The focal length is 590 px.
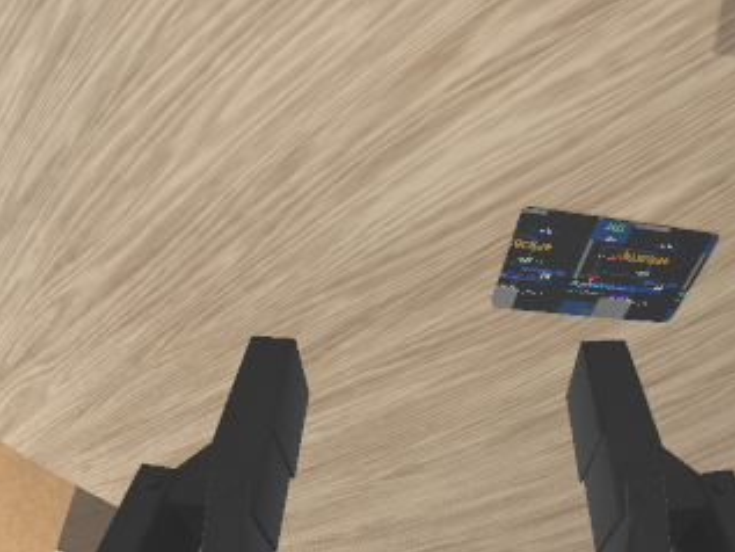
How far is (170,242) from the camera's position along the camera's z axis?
9.21 inches

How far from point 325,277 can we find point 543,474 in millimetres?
214

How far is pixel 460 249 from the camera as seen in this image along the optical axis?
8.77 inches

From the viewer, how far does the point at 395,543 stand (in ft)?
1.50

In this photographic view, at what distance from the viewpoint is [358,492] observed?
0.39 meters

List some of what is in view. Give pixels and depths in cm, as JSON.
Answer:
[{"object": "card", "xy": [599, 265], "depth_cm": 22.2}]

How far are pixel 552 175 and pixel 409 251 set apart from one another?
63 millimetres

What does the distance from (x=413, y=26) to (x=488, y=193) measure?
6.7 centimetres

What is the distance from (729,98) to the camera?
16.5 cm

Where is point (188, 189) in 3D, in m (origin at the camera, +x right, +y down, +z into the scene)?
(-0.068, -0.032, 0.214)

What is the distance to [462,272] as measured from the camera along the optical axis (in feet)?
0.76

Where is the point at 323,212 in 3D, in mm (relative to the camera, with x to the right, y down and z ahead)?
(-16, -23, 216)

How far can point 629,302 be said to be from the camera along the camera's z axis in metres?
0.24

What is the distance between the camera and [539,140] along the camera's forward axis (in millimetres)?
186
